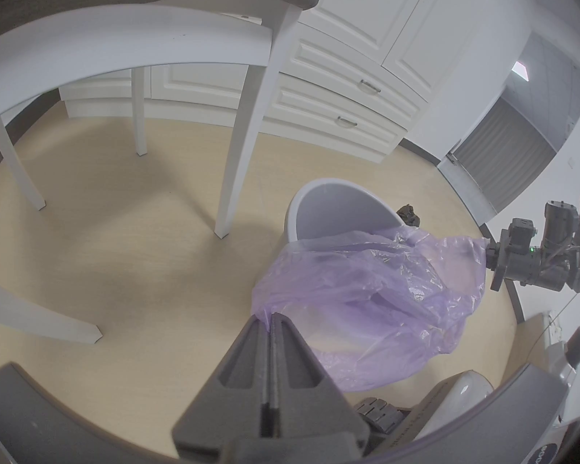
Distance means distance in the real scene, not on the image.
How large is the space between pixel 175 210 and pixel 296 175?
1.393 ft

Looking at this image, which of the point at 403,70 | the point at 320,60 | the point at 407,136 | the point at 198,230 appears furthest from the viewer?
the point at 407,136

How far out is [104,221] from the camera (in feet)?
0.979

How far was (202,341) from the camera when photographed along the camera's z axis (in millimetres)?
286

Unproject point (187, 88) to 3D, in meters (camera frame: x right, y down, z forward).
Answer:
(-0.341, -0.492, 0.478)

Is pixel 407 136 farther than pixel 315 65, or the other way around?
pixel 407 136

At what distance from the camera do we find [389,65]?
54.0 cm

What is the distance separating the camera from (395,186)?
3.242 ft

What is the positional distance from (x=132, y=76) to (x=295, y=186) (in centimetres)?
55.8

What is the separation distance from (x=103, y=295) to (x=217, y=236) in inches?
10.49

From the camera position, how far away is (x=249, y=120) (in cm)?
19.7

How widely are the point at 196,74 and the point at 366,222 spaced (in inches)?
26.61

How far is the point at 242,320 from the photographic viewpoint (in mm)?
337

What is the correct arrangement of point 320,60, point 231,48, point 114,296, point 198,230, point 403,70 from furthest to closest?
point 403,70 → point 320,60 → point 198,230 → point 114,296 → point 231,48

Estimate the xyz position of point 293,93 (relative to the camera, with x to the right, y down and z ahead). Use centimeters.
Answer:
(2.4, -51.6, 59.8)

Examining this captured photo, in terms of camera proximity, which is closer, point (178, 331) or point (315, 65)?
point (178, 331)

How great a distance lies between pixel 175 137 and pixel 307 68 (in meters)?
0.524

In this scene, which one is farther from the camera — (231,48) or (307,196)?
(307,196)

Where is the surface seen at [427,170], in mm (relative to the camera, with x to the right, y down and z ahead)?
(1408, -595, 1635)

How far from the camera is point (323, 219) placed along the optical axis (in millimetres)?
328

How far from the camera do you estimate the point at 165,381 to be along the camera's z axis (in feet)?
0.732

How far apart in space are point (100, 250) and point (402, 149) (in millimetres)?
2203

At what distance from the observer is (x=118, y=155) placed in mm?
392
